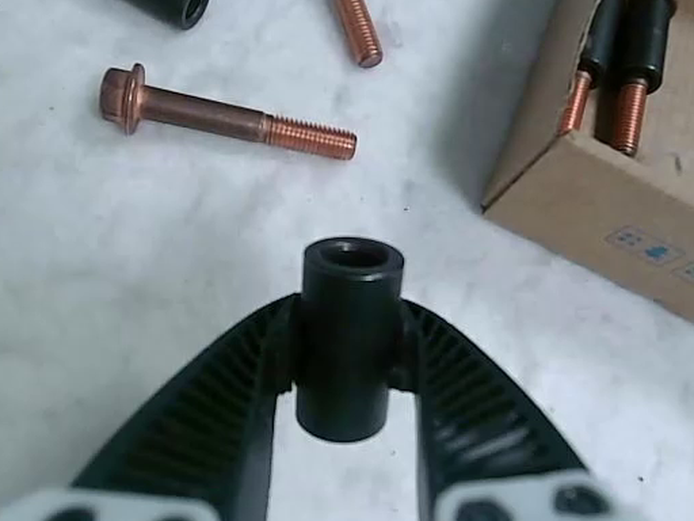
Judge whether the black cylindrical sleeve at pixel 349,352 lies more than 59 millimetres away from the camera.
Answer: Yes.
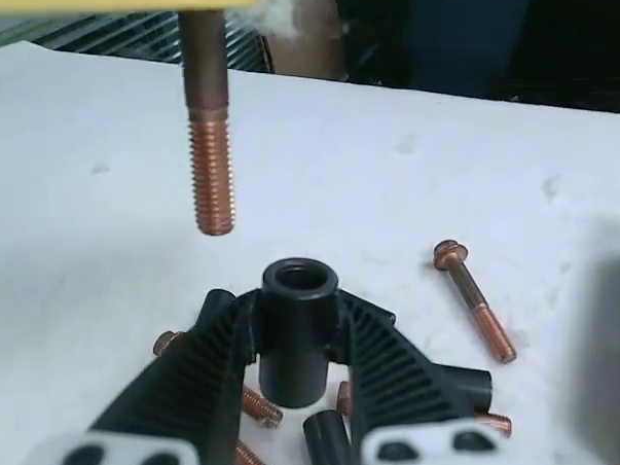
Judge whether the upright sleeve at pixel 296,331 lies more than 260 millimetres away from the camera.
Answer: No.
